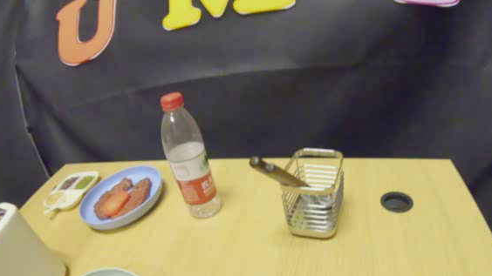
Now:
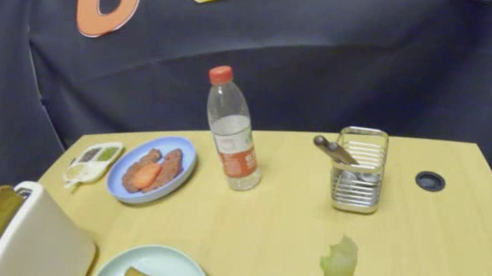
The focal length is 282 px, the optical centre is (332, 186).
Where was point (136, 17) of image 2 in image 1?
[111, 46]
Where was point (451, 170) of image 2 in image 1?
[420, 188]
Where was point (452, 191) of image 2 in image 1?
[420, 211]
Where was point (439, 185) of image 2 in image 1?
[406, 205]
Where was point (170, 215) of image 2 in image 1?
[135, 241]
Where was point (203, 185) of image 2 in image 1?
[167, 212]
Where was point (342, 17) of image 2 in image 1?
[304, 39]
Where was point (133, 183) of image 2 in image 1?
[103, 210]
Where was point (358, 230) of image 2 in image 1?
[314, 255]
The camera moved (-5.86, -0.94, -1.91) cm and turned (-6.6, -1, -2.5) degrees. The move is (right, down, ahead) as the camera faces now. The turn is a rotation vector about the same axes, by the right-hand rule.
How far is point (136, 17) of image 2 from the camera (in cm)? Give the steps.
In image 1: (111, 46)
Lens distortion: too large to triangulate
Estimated depth ≈ 47.5 cm
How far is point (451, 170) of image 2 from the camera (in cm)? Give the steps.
In image 1: (420, 188)
Lens distortion: too large to triangulate
Estimated depth ≈ 50.4 cm
